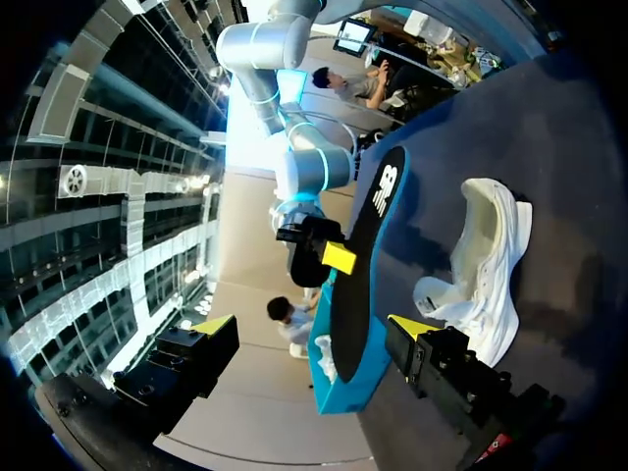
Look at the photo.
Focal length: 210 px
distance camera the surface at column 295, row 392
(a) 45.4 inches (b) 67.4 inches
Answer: b
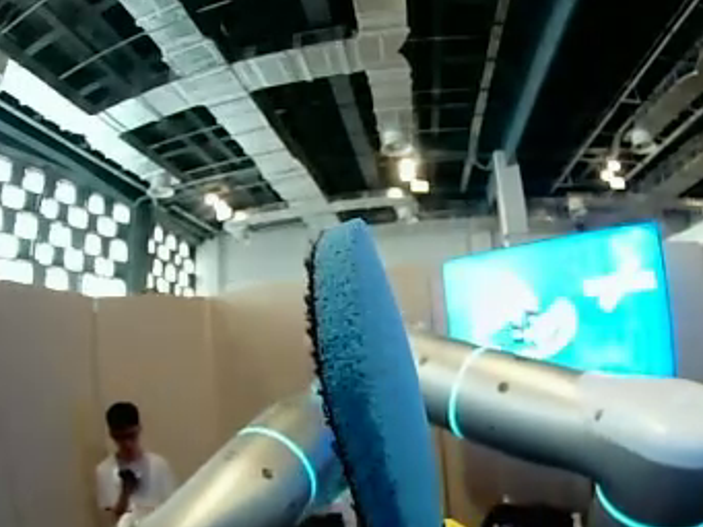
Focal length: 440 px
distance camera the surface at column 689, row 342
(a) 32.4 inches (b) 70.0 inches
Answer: b
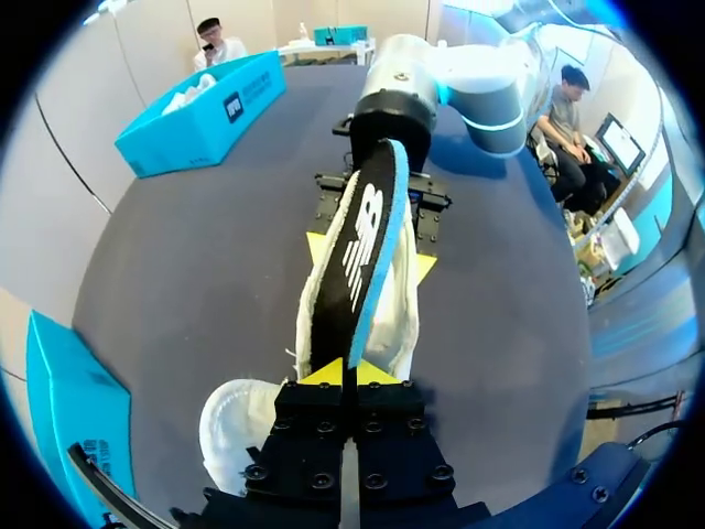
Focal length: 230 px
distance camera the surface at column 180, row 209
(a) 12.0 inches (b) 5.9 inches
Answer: a
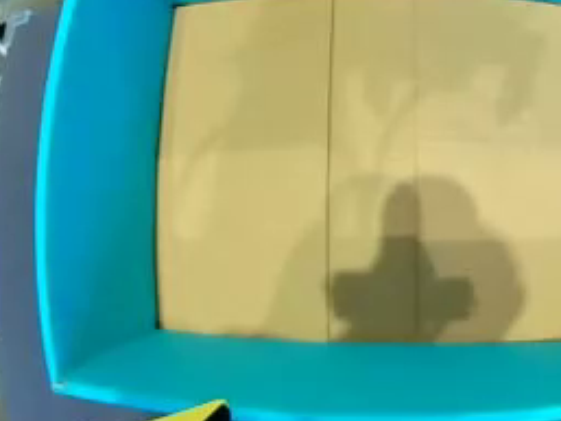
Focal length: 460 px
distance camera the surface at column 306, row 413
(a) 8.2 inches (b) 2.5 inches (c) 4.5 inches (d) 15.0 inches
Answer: a
